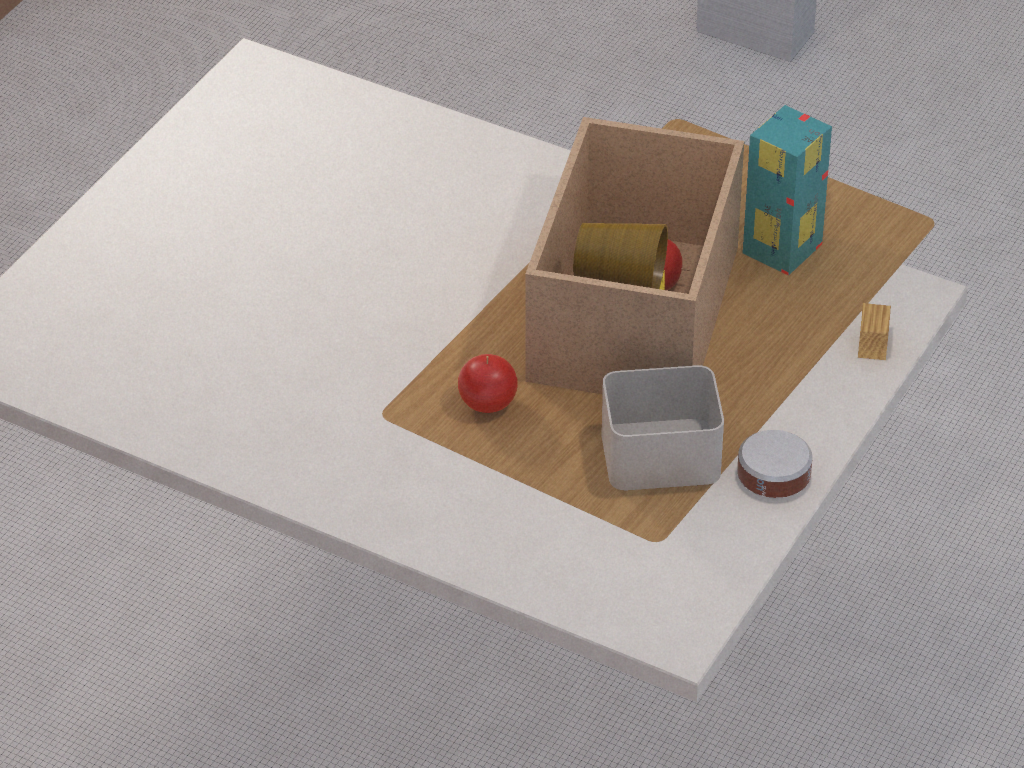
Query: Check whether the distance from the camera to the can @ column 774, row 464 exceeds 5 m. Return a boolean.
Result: False
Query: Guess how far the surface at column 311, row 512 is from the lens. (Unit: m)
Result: 3.60 m.
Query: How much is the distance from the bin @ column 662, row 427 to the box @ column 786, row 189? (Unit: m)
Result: 0.35 m.
